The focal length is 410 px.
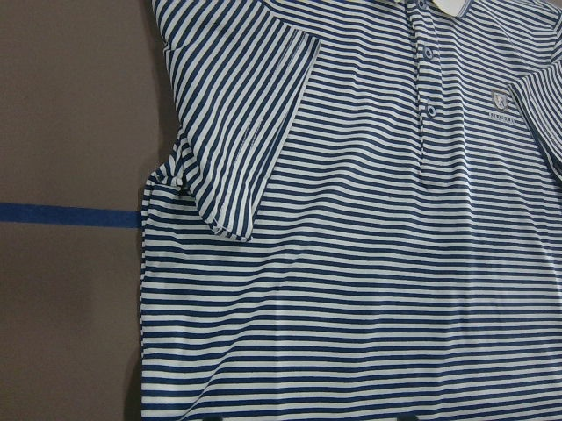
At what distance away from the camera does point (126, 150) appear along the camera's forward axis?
24.4cm

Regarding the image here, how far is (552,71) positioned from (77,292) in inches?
18.65

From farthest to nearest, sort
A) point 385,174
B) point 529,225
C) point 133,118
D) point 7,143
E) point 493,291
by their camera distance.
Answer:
point 529,225, point 493,291, point 385,174, point 133,118, point 7,143

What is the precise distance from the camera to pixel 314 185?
288mm

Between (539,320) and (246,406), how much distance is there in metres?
0.266

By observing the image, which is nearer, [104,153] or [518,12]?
[104,153]

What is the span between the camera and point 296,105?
11.53 inches

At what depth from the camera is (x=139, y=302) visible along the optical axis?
0.760 ft

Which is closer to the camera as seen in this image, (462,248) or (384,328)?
(384,328)

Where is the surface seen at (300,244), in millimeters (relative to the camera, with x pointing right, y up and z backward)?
(13, -21, -275)

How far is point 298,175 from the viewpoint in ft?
0.932

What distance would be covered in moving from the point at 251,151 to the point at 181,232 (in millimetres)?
69

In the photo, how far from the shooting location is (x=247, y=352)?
24.8cm

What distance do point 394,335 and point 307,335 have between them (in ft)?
0.226

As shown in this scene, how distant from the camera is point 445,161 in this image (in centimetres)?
33.4

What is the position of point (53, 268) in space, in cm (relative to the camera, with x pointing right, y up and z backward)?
(-12.2, -3.0, -21.8)

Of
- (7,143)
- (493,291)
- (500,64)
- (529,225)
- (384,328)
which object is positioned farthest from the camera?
(500,64)

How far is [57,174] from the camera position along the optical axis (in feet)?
0.743

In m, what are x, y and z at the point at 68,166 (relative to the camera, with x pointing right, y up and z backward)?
(-0.120, 0.026, -0.229)

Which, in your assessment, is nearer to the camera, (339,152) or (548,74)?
(339,152)

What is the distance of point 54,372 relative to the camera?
0.210 metres

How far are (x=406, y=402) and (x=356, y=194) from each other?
0.150 meters
